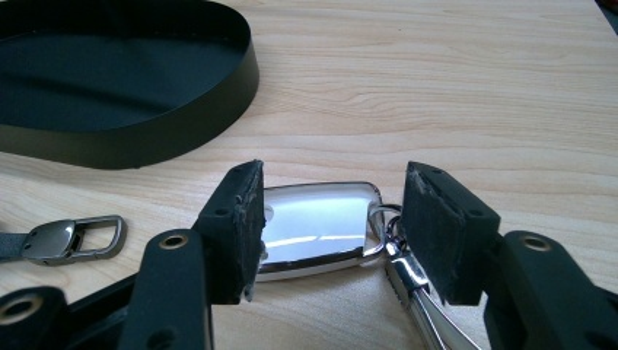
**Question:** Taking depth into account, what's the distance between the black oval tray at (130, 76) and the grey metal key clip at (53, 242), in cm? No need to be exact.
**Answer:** 14 cm

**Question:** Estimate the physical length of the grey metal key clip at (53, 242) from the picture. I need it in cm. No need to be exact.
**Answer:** 4 cm

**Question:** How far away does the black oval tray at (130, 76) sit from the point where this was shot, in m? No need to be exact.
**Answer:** 0.24 m

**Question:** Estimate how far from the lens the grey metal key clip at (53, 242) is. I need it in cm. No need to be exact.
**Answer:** 14 cm

